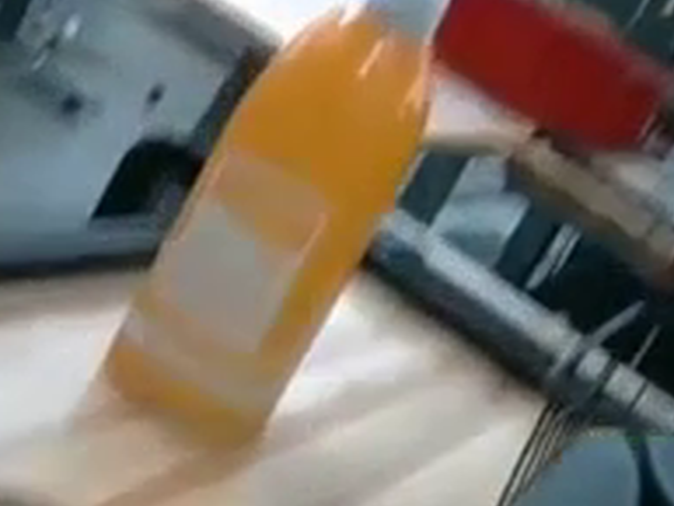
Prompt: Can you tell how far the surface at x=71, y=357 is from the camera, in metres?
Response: 0.527 m

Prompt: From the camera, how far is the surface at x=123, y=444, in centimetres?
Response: 48.4 cm

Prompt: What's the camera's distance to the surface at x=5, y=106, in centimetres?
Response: 370.0 cm

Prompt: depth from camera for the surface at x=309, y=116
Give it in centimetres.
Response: 47.9 cm

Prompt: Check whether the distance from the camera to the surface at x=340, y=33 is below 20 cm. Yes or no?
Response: no

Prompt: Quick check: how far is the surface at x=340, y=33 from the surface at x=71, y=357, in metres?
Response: 0.187 m

